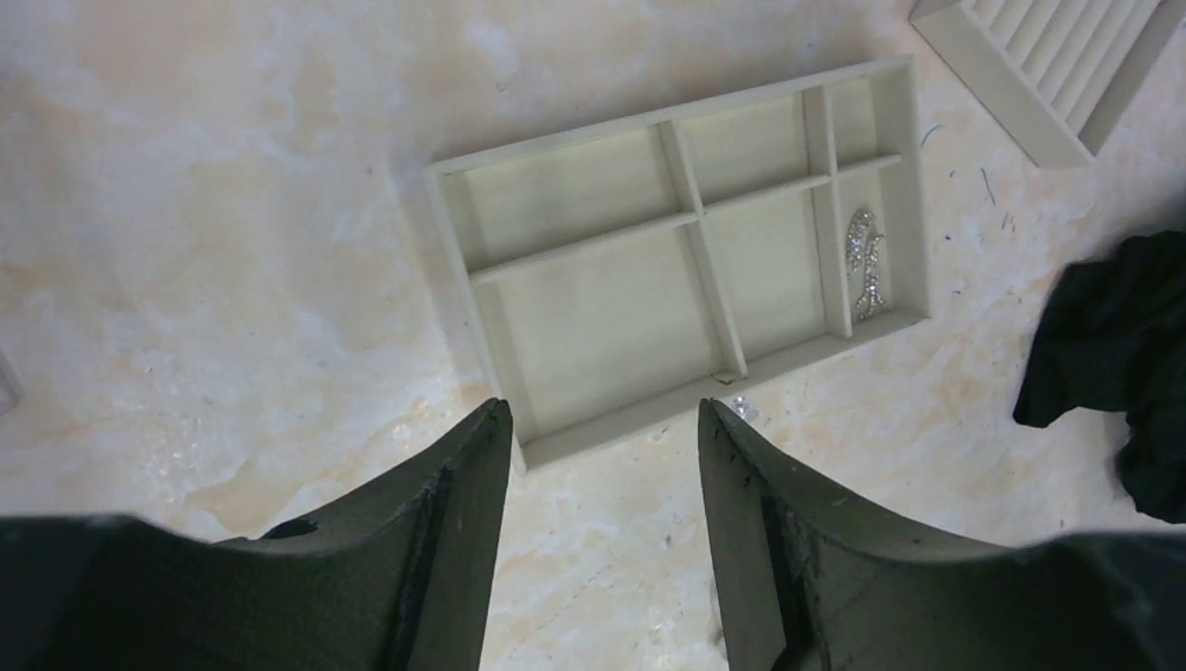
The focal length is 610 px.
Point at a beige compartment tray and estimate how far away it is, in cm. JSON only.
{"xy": [644, 229], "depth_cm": 27.2}
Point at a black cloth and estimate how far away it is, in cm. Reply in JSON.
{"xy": [1109, 341], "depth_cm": 35.9}
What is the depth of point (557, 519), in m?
0.298
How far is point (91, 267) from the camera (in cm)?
21.6
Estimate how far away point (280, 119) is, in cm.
22.6
